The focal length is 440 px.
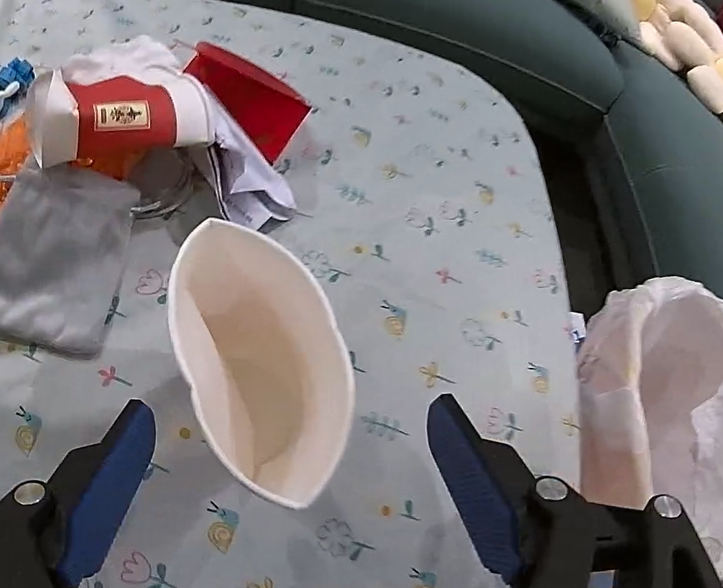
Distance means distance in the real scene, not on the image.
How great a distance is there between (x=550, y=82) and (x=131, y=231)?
0.85 m

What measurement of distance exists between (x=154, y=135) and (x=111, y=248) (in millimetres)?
64

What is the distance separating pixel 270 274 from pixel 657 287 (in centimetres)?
29.7

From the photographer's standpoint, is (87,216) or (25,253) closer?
(25,253)

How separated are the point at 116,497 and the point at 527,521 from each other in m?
0.09

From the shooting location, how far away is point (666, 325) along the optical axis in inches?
13.30

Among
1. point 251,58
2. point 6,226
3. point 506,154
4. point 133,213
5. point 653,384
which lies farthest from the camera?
point 653,384

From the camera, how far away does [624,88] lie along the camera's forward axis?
0.77 m

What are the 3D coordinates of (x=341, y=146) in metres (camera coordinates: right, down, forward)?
(-0.012, -0.099, 0.287)

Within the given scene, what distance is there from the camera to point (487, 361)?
0.24 m

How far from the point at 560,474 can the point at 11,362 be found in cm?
29.5

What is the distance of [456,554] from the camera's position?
0.19 meters

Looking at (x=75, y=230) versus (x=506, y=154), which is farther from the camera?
(x=506, y=154)

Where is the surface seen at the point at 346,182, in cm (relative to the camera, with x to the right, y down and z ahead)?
(-0.9, -7.0, 27.2)

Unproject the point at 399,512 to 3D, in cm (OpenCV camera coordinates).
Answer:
(2.1, 10.2, 18.9)

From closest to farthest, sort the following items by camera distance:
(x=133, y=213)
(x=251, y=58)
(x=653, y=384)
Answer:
(x=133, y=213) → (x=251, y=58) → (x=653, y=384)

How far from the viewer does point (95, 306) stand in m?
0.19

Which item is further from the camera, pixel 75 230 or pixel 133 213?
pixel 133 213

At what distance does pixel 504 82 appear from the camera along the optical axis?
785mm

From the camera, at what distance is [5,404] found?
149mm

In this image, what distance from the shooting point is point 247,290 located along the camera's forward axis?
138mm

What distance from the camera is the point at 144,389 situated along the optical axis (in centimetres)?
17.8

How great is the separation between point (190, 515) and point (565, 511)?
150mm
